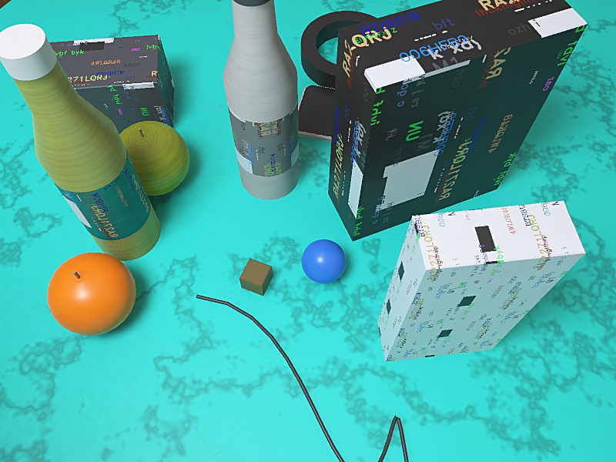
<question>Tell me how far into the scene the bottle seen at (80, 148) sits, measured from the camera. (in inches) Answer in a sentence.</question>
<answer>The estimated depth of the bottle seen at (80, 148) from the camera is 14.8 inches.</answer>
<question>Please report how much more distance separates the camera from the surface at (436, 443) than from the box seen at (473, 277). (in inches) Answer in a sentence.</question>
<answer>The camera's distance to the surface at (436, 443) is greater than its distance to the box seen at (473, 277) by 4.2 inches.</answer>
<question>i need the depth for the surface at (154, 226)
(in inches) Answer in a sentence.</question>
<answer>The surface at (154, 226) lies at roughly 19.7 inches from the camera.</answer>
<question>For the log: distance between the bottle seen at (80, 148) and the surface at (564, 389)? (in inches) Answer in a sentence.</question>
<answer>The direct distance between the bottle seen at (80, 148) and the surface at (564, 389) works out to 16.6 inches.</answer>
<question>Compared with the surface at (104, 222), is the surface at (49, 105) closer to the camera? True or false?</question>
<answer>True</answer>
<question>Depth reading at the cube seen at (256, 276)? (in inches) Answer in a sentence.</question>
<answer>From the viewpoint of this photo, the cube seen at (256, 276) is 18.7 inches away.</answer>
